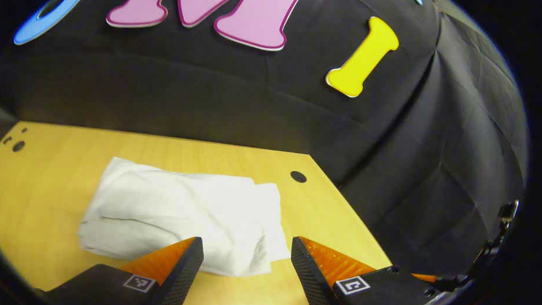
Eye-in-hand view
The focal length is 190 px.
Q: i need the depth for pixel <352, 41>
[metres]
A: 0.344 metres
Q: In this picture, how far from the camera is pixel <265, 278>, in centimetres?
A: 25.5 centimetres
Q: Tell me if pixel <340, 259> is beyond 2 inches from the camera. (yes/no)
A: yes
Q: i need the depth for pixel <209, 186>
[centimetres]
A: 38.1 centimetres
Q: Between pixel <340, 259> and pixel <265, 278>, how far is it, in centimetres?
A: 23.2 centimetres
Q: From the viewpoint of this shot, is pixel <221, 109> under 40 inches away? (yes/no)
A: yes
